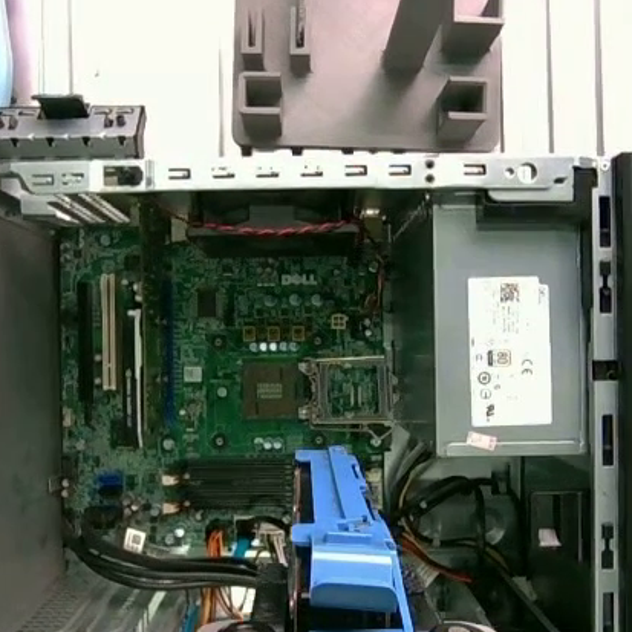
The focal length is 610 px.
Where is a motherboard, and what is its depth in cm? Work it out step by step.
Position in the image: (218, 358)
Opposite edges: (62, 380), (388, 377)
Span in pixels = sqrt((388 - 62)**2 + (380 - 377)**2) = 326 px
Real span ~ 24.3 cm
Depth = focal length * real span / span in pixels = 610 * 24.3 / 326 = 45.5 cm
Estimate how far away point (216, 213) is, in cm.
32.0
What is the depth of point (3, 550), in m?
0.370
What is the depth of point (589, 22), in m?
0.473
